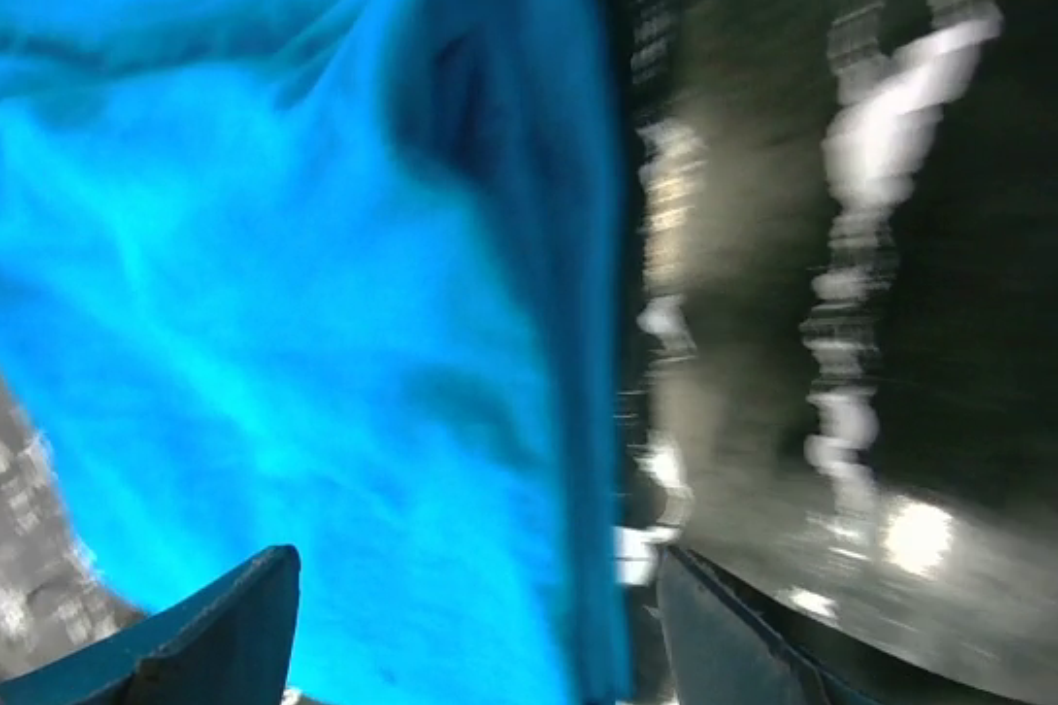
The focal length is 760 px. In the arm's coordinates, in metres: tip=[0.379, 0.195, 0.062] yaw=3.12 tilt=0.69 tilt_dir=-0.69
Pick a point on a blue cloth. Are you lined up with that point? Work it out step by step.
Blue cloth: at (276, 247)
Going straight down, the gripper lands at: (533, 513)
Gap right in the picture ~ -0.061 m
Gap up in the picture ~ 0.052 m
Picture right, in the arm's axes = (cos(yaw), sin(yaw)) = (cos(3.12), sin(3.12)) = (-1.000, 0.022)
Picture up, in the arm's axes = (-sin(yaw), cos(yaw)) = (-0.022, -1.000)
Move = gap right * picture right + gap up * picture up = -0.061 * (-1.000, 0.022) + 0.052 * (-0.022, -1.000) = (0.060, -0.053) m
Target = tip + move = (0.379, 0.195) + (0.060, -0.053) = (0.439, 0.142) m
Distance to move = sqrt(0.060**2 + (-0.053)**2) = 0.080 m
Lined up (within 0.02 m)? 0.080 >= 0.02, so no
